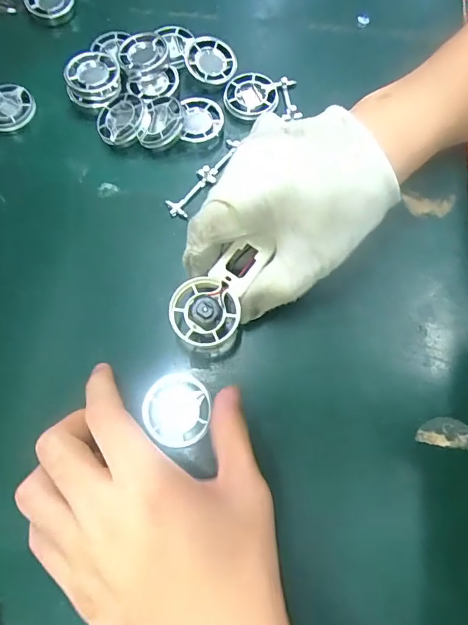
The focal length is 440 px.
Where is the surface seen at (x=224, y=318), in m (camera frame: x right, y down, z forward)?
(-0.005, 0.003, 0.247)

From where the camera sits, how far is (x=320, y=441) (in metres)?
0.26

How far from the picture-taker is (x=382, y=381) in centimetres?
26.5

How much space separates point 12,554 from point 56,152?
0.26m

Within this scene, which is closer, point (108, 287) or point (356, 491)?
point (356, 491)

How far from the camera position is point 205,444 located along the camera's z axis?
0.785 feet

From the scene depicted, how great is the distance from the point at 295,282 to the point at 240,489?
0.11m

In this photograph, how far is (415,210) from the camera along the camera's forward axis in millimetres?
296

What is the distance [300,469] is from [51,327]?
174mm

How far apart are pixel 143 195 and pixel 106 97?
0.08 metres

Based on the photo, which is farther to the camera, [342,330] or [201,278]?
[342,330]

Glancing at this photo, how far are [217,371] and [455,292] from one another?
156 millimetres

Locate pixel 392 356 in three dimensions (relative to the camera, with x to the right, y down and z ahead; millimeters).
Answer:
(96, 27, 270)

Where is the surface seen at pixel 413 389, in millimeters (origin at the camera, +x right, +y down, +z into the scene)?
(105, 45, 263)

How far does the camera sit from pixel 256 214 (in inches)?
8.74

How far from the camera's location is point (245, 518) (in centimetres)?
19.6

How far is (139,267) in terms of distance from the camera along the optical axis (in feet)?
0.95

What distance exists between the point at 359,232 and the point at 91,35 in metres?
0.28

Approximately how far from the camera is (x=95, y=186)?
0.30m

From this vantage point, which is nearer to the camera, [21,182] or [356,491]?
[356,491]

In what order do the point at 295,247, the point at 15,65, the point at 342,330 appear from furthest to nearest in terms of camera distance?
the point at 15,65 → the point at 342,330 → the point at 295,247

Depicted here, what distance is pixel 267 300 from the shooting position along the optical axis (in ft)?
0.82

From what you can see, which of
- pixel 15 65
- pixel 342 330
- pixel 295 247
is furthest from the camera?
pixel 15 65
